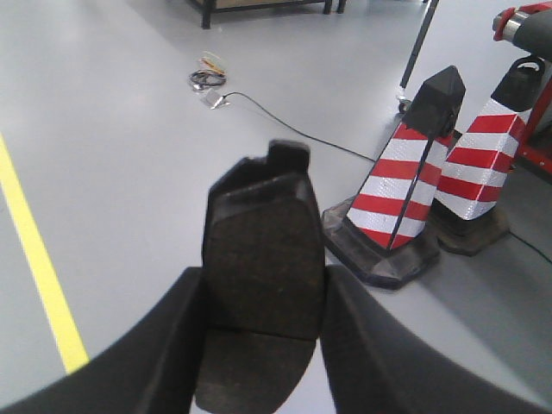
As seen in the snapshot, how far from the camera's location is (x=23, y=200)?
151.2 cm

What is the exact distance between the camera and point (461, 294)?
1.438m

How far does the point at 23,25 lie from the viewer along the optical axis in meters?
2.596

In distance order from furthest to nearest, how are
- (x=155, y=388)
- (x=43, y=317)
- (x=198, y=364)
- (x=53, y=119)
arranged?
(x=53, y=119)
(x=43, y=317)
(x=198, y=364)
(x=155, y=388)

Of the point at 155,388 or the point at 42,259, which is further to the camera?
the point at 42,259

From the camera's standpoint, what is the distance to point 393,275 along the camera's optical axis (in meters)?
1.382

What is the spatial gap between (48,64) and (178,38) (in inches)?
32.25

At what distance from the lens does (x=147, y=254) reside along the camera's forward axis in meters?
1.397

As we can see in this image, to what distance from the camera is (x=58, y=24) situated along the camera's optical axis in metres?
2.672

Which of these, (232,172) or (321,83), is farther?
(321,83)

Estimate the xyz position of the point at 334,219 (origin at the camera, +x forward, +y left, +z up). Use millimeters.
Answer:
(1548, -251, -117)

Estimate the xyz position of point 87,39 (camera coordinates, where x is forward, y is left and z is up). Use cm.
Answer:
(256.3, 106.5, 88.8)

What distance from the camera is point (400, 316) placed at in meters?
1.340

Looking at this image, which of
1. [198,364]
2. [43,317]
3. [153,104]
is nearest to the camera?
[198,364]

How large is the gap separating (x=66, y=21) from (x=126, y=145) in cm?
142.2

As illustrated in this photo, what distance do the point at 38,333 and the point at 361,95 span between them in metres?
1.980

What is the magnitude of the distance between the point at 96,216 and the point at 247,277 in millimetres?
1498

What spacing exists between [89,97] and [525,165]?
2.145m

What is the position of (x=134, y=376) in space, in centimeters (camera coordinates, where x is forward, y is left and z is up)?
(7.5, 2.3, -3.3)

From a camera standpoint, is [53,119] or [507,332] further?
[53,119]

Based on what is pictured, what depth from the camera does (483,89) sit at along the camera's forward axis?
73.85 inches

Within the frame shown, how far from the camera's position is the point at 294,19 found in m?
3.264

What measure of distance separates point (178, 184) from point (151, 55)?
1177 millimetres
